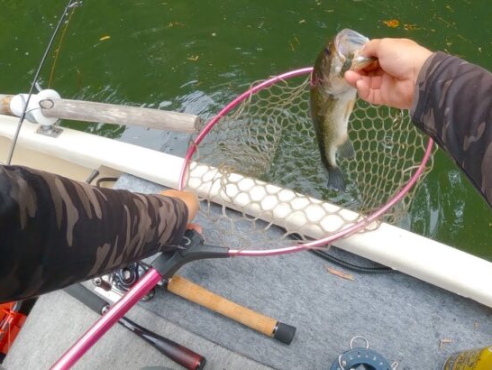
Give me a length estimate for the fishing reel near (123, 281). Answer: Approx. 10.3 centimetres
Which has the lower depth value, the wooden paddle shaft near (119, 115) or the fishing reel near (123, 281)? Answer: The fishing reel
